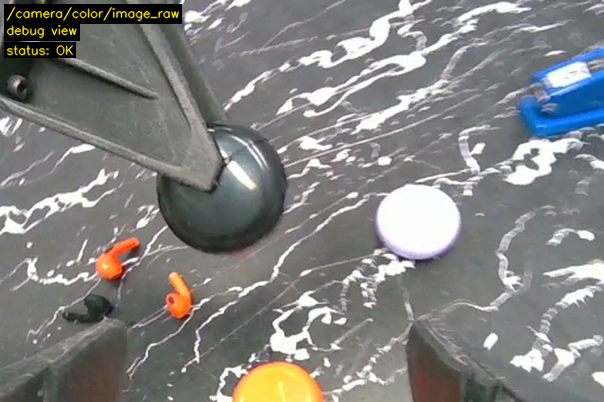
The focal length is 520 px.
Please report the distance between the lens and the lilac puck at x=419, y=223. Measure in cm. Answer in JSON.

{"estimate_cm": 31}

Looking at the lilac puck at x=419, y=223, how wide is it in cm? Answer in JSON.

{"estimate_cm": 5}

